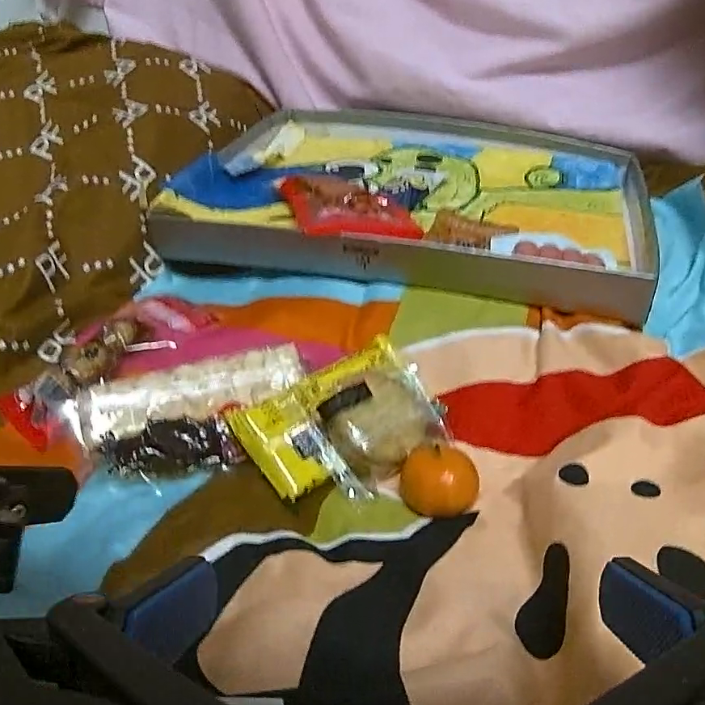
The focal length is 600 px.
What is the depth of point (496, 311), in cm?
36.5
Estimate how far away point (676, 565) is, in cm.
20.6
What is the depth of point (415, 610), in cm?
21.3
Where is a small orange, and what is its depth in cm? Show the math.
Location: (436, 478)
Endpoints: (399, 480), (479, 480)
Size in the image = 479 - 399 = 80 px
Real size ≈ 3.7 cm
Distance = focal length × real size / size in the image = 600 × 3.7 / 80 = 27.8 cm
